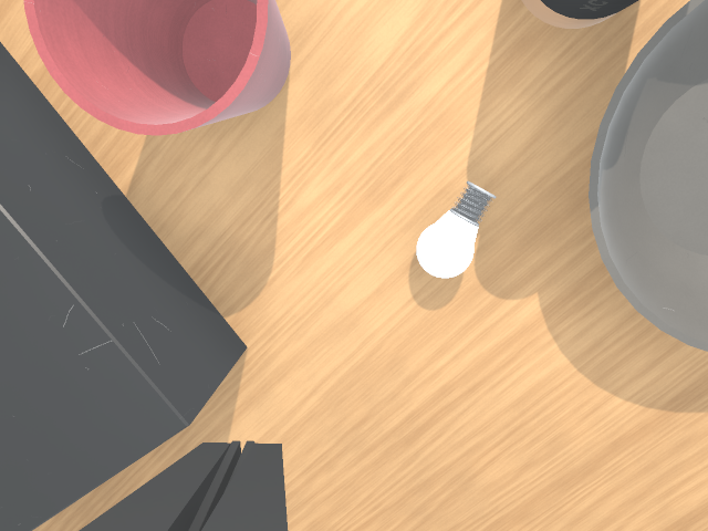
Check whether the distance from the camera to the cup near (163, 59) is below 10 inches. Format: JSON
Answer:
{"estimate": true}
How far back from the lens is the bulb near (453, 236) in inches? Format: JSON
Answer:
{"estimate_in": 7.6}
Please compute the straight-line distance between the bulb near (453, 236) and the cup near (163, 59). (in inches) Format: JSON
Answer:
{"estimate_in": 5.2}
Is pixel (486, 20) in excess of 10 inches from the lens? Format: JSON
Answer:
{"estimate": false}
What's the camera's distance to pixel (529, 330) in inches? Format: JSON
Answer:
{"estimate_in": 8.8}
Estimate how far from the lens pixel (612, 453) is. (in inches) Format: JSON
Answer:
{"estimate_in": 9.2}
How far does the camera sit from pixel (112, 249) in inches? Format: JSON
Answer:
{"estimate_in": 7.5}
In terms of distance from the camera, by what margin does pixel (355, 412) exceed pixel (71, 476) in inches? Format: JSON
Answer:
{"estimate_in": 2.4}
